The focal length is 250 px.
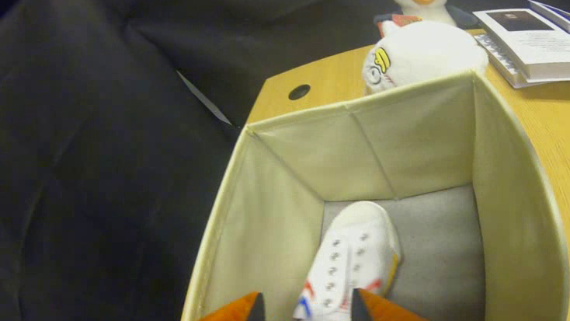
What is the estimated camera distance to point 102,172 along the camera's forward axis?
60.3 centimetres

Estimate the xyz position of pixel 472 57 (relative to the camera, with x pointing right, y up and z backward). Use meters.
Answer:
(0.244, 0.175, -0.249)

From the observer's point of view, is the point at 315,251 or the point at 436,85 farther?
the point at 315,251

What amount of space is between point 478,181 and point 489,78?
0.253 m

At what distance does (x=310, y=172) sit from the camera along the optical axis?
272 mm

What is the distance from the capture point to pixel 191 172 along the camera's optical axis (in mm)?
832

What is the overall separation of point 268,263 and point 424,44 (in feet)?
1.166

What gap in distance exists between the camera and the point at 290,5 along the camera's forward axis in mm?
564

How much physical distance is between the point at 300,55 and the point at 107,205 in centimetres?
74.6

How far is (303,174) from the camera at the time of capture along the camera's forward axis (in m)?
0.279

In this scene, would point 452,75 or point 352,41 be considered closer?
point 452,75

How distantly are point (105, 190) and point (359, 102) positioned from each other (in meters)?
0.729

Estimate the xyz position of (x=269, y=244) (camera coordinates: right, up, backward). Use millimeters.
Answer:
(-15, -86, -219)

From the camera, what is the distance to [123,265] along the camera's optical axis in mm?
592

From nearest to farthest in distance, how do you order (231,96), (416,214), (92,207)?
(416,214) → (92,207) → (231,96)

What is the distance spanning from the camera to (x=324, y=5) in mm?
546

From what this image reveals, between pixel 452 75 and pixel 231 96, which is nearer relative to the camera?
pixel 452 75

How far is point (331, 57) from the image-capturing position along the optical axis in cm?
61.1

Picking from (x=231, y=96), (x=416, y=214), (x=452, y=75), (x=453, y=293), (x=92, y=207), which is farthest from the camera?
(x=231, y=96)

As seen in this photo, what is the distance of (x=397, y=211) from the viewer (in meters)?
0.278

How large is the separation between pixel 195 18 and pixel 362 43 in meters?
0.494

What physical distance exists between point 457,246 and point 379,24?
1.403ft

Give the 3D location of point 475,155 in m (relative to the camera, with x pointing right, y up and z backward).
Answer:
(0.176, 0.012, -0.190)
